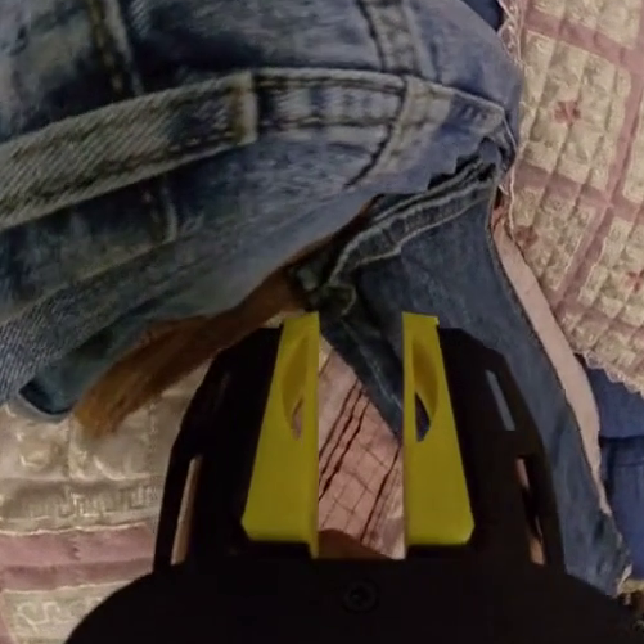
- Which one is more distant from the lens: the surface at (468,217) or the dark leg at (561,429)? Use a full sentence.
- In this photo, of the surface at (468,217) and the dark leg at (561,429), the more distant one is the dark leg at (561,429).
- depth from camera for the surface at (170,89)
Roughly is fine. Use a full sentence.
- The surface at (170,89) lies at roughly 3 inches from the camera.
- From this vantage point, how far off is the surface at (521,52)? Roughly is fine. Use a full sentence.
- The camera sees the surface at (521,52) at a depth of 16 inches.
- The surface at (348,174) is how far from the camera? Roughly is fine. Use a full sentence.
- Judging by eye, the surface at (348,174) is 6 inches from the camera.
- How far away does the surface at (384,67) sit from the point where this was shot? Roughly is fine. Use a full sentence.
- Along the camera's viewing axis, the surface at (384,67) is 5 inches out.
- what is the distance from camera to the surface at (284,193) minus the distance to the surface at (68,251)
Roughly is fine. Use a full sentence.
- Compared with the surface at (68,251), the surface at (284,193) is farther from the lens by 2 inches.
